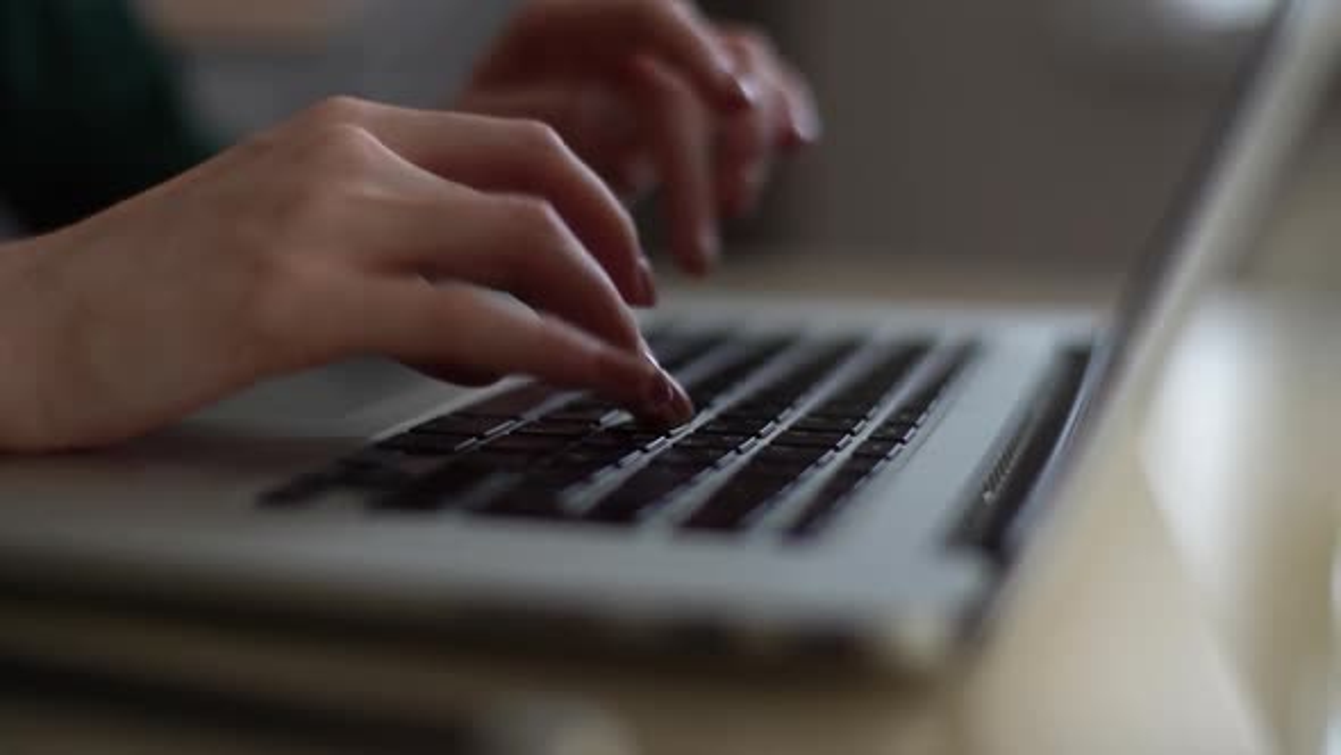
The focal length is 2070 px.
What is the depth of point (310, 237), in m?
0.49
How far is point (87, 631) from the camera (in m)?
0.42
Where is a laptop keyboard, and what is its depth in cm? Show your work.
Position in the image: (678, 476)
Opposite edges: (262, 503), (964, 367)
Apparent size = √((964 - 262)² + (503 - 367)²) = 715 px
Physical size ≈ 18.0 cm
Distance from the camera = focal length · physical size / apparent size = 2070 · 18.0 / 715 = 52.1 cm
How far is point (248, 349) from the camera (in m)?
0.49
